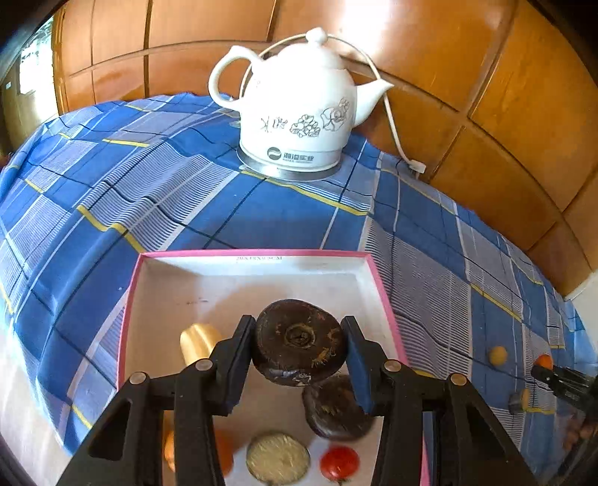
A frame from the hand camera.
Operator: how far the spot at pixel (287, 230) from the spot at pixel (342, 301)
Options: 0.088 metres | 0.043 metres
Robot: 0.088 metres
Operator: Can you estimate how far the spot at pixel (223, 259) is from the spot at pixel (229, 242)?
Options: 0.009 metres | 0.020 metres | 0.004 metres | 0.042 metres
Robot: 0.042 metres
Operator: Am I right that the spot at pixel (133, 275) is closer to the camera than the spot at pixel (342, 301), or not?
Options: Yes | No
Robot: Yes
Operator: Given the spot at pixel (223, 259) and the spot at pixel (417, 306), return the one closer to the camera.
Options: the spot at pixel (223, 259) | the spot at pixel (417, 306)
Robot: the spot at pixel (223, 259)
Operator: What's the distance to the spot at pixel (460, 185) from the camera position?
Options: 1.572 metres | 0.765 metres | 0.372 metres | 0.181 metres
Robot: 0.372 metres
Operator: Tell me the distance from the viewpoint to the spot at pixel (229, 242).
Options: 0.204 metres | 0.313 metres
Robot: 0.204 metres
Operator: Say whether the spot at pixel (287, 230) is located less than 0.1 metres from the camera that shot this.
Options: Yes | No
Robot: No
Operator: How far is the spot at pixel (460, 185) away from the spot at pixel (133, 275)?
Options: 0.277 metres | 0.542 metres
Robot: 0.542 metres
